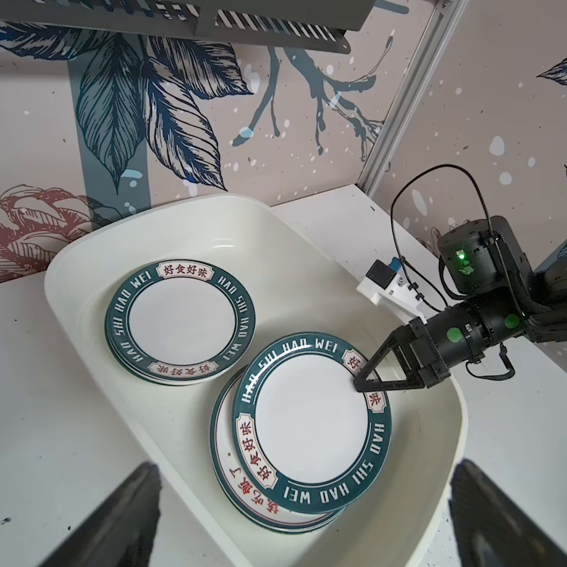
the plate at (x=311, y=429) distance from fingertips: 32.9 cm.
